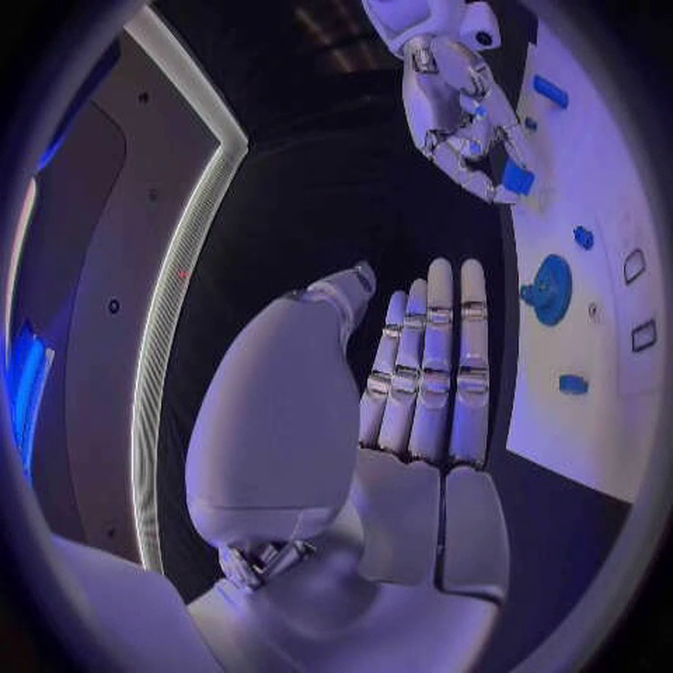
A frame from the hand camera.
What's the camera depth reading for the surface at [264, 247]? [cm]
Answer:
88 cm
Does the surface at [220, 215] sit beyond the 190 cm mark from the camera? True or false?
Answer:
false
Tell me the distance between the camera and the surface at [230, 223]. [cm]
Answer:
113 cm
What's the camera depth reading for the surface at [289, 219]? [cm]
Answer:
86 cm
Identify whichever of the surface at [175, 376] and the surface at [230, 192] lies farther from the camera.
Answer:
the surface at [230, 192]
